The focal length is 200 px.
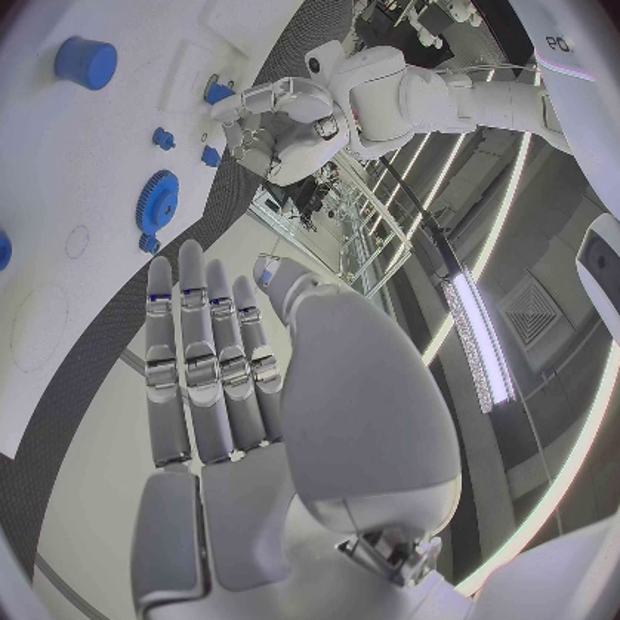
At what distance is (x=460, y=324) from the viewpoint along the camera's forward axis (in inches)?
21.81

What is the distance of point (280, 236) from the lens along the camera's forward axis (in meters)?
1.376

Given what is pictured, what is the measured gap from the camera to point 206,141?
0.207m

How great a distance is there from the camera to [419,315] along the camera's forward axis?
7.985 ft

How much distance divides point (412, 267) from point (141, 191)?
313.8cm

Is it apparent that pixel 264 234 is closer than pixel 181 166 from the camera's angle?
No

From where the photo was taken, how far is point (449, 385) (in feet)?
6.325

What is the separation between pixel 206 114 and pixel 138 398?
104.7 cm

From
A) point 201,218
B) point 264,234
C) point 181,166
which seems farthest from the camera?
point 264,234

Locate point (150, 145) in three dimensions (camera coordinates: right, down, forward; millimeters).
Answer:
(-142, -121, 123)

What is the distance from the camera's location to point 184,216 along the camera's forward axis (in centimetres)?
26.7

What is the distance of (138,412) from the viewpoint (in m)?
0.704

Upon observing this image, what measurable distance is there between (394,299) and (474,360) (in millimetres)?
2353

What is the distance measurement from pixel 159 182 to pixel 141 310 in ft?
0.643

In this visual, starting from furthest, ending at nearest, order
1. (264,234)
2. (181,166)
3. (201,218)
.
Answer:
(264,234)
(201,218)
(181,166)

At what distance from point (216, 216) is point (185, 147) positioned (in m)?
0.274

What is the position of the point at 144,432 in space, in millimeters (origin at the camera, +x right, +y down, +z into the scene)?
(-796, 466, 691)

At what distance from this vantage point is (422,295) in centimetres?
250.3

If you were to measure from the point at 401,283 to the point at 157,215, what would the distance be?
307.4 centimetres

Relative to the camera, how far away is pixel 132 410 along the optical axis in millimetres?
687

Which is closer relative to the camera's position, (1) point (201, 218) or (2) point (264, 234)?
(1) point (201, 218)

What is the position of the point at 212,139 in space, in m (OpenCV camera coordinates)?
(-0.131, -0.188, 0.218)
